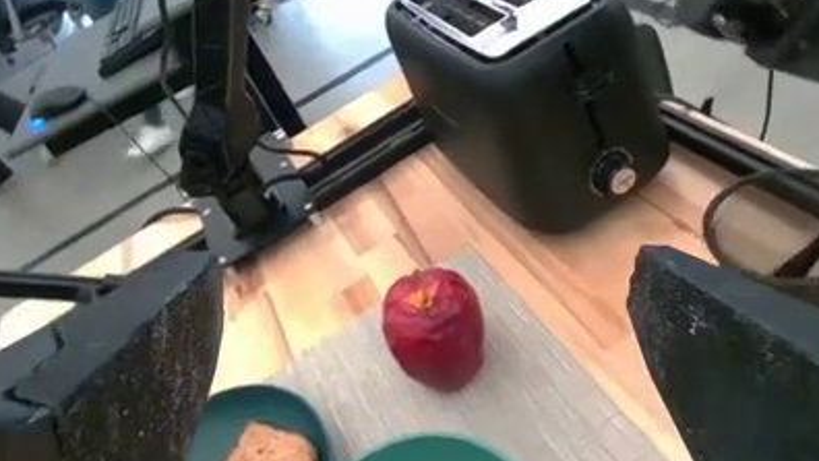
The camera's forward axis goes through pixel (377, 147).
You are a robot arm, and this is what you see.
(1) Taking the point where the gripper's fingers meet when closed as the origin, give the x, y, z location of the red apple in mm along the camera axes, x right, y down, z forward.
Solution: (31, 90, 352)
